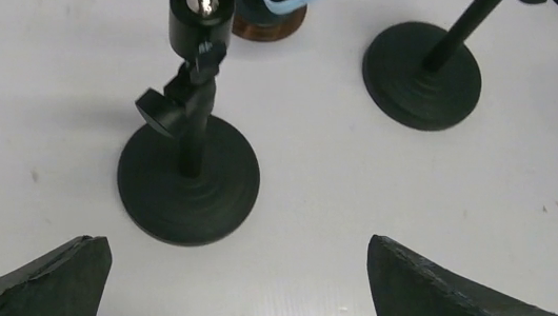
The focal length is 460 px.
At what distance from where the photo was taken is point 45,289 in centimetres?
9.8

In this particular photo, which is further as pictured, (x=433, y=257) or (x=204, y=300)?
(x=433, y=257)

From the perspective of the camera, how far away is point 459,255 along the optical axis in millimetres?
389

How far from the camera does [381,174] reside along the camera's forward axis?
1.328 feet

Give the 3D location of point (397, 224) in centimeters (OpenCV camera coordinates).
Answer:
(9.8, 5.6, 38.9)

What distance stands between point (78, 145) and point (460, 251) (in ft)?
1.076

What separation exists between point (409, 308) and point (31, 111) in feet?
1.162

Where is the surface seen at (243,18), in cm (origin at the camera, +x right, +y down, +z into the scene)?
(-3.3, -12.8, 42.8)

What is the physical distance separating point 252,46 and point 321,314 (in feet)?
0.804

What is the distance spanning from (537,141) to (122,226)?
0.386 metres

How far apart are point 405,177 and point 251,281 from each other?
0.165 meters

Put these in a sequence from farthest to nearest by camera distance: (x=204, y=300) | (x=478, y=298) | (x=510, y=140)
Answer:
1. (x=510, y=140)
2. (x=204, y=300)
3. (x=478, y=298)

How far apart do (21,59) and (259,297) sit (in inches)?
11.22

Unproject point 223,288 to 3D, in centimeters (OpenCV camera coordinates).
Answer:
(-4.2, 9.9, 33.9)

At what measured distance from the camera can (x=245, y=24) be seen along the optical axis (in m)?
0.428

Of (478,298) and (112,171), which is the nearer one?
(478,298)

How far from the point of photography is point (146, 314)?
32.1cm

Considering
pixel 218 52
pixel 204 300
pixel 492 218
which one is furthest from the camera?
pixel 492 218

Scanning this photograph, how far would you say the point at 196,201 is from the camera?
34.5 cm

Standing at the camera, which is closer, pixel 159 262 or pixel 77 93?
pixel 159 262

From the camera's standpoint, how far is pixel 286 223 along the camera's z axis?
14.56 inches

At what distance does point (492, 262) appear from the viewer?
39.2 cm

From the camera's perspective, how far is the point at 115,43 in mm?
405
